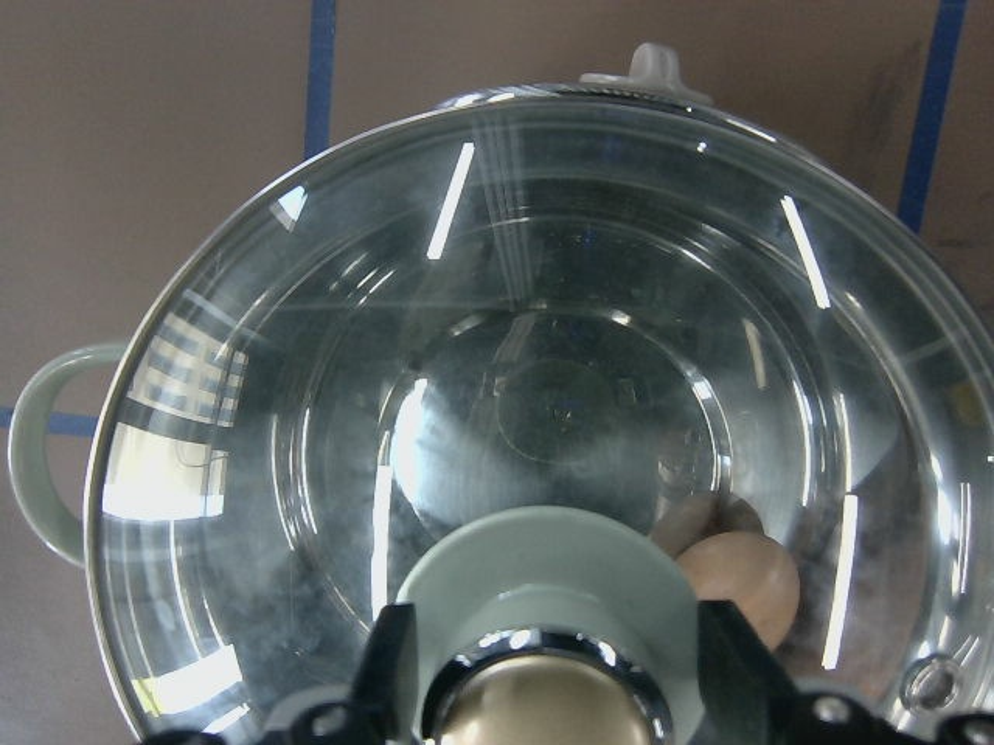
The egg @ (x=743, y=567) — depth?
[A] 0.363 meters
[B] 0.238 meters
B
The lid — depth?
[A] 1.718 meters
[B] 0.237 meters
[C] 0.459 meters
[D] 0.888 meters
B
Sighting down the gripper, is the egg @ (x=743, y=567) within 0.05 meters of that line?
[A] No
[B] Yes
A
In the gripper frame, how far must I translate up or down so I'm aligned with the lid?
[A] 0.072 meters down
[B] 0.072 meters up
B
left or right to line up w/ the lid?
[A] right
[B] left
A
